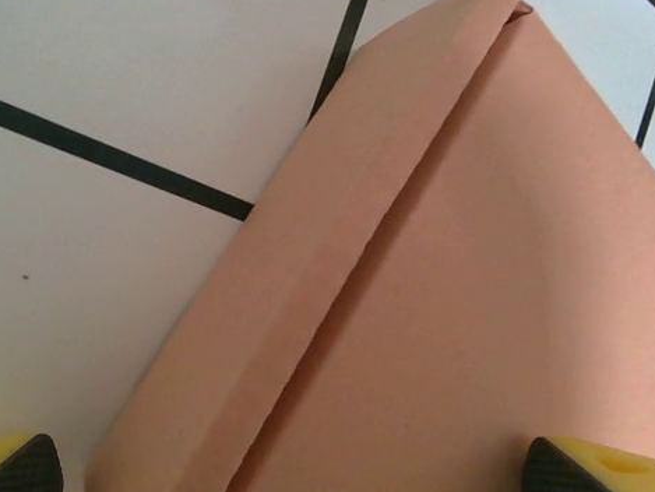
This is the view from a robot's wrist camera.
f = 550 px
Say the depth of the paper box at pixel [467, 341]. Its depth is about 8.9 centimetres.
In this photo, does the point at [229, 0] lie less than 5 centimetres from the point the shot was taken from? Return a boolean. False
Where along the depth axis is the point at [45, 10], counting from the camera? Maybe 8.8 centimetres.
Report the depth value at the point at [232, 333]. The camera is 8.0 centimetres from the point at [232, 333].
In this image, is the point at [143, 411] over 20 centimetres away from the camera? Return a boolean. False
